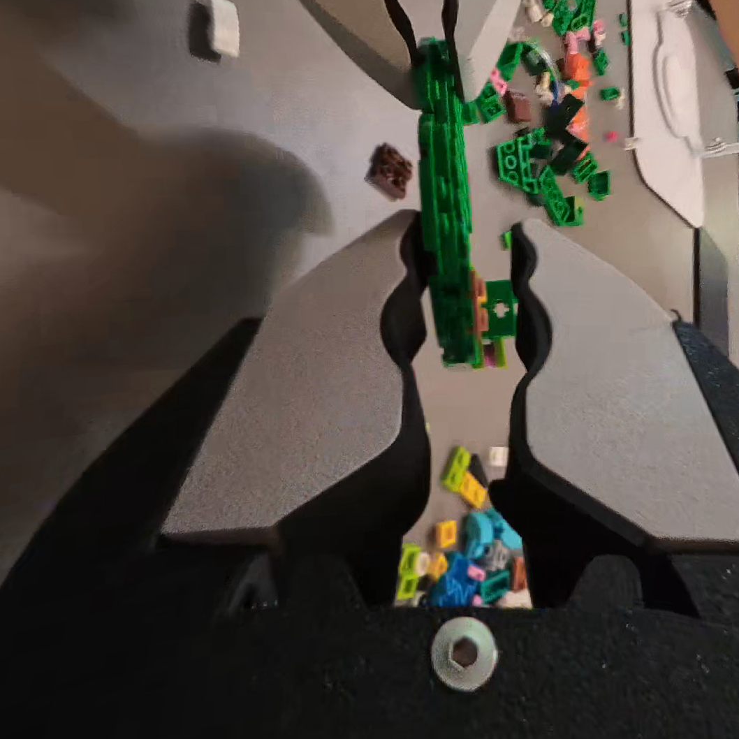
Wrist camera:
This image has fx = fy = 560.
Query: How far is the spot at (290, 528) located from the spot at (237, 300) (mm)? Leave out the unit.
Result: 115
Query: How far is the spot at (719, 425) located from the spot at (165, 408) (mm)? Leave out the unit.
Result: 75
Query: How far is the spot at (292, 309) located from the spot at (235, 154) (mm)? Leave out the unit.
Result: 96
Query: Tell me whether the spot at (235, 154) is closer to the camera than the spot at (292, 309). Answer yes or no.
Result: No.
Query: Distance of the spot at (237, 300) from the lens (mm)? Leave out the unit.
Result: 175
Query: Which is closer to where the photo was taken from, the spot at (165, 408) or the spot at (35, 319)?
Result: spot at (165, 408)
